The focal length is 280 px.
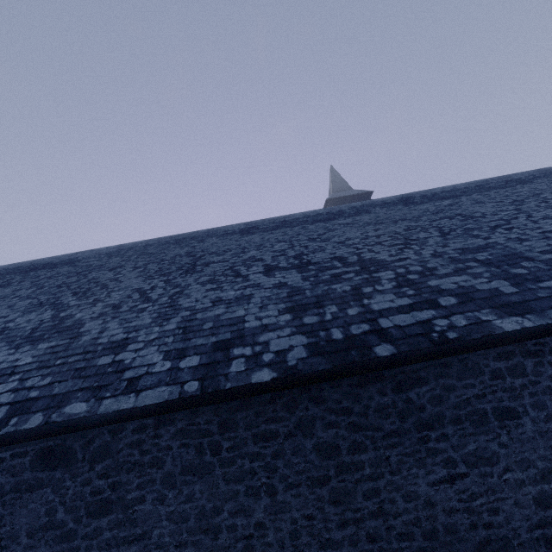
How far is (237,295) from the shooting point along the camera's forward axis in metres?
6.77

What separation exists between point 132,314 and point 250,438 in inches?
168

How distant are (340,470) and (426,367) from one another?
2089 millimetres

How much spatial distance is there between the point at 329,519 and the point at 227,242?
8.75 meters

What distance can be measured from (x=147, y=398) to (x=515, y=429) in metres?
5.73

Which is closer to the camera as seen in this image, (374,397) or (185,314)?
(374,397)

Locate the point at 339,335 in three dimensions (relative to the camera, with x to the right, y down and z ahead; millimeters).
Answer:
(1153, 1074, 5020)

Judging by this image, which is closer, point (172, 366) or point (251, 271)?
point (172, 366)

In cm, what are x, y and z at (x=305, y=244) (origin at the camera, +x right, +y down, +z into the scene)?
(101, -107, 938)

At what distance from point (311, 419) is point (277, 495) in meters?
1.15

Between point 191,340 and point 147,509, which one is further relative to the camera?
point 191,340

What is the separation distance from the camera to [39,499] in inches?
161

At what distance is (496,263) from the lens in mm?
6430

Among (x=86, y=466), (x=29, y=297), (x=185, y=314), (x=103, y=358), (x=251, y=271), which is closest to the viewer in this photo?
(x=86, y=466)

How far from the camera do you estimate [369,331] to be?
498 centimetres

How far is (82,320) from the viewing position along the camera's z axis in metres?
6.84

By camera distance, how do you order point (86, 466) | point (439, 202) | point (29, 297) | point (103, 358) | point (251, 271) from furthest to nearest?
point (439, 202)
point (29, 297)
point (251, 271)
point (103, 358)
point (86, 466)

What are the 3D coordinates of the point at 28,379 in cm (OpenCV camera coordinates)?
(-471, 196, 524)

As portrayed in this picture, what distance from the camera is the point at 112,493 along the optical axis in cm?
411

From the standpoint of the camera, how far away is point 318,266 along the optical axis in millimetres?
7656

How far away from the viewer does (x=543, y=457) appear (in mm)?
4125

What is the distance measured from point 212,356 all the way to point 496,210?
34.8ft

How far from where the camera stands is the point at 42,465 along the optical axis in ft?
13.9
